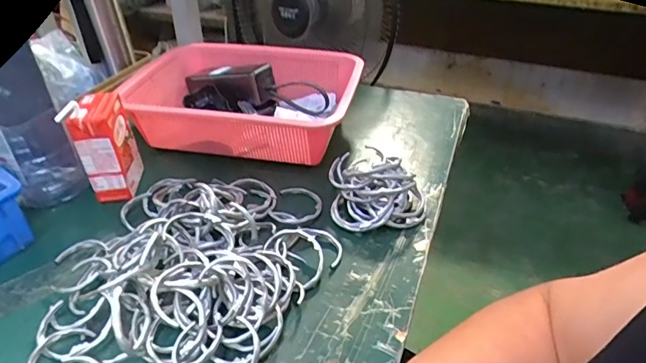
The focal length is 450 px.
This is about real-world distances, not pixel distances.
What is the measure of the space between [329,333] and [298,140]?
0.229 m

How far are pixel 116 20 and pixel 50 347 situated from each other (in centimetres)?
47.9

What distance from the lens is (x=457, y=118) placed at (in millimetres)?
643

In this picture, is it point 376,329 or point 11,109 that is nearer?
point 376,329

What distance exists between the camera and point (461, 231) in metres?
1.453

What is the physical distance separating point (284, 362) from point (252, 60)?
48.2cm

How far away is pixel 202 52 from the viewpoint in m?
0.692

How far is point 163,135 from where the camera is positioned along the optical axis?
56.4 centimetres

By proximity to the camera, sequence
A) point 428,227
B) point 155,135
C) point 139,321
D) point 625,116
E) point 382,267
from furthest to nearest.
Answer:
point 625,116 > point 155,135 > point 428,227 > point 382,267 > point 139,321

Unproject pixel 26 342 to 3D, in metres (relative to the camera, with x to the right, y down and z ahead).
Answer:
(-0.247, 0.134, 0.377)

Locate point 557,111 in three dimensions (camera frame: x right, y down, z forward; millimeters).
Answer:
(988, -295, 1916)

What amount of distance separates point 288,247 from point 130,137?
0.777ft

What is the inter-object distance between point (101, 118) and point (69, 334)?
209 mm

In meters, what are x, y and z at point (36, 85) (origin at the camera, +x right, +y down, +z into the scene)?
(-0.310, -0.104, 0.491)

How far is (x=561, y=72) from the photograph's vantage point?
5.640 feet

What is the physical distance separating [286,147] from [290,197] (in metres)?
0.060

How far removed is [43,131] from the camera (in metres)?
0.498

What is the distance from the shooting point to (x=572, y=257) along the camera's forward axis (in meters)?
1.376

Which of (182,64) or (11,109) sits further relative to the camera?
(182,64)

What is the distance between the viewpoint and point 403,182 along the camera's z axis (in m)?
0.480

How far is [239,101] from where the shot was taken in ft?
2.037

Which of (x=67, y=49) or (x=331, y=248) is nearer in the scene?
(x=331, y=248)

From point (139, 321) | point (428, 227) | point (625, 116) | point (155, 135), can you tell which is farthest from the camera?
point (625, 116)
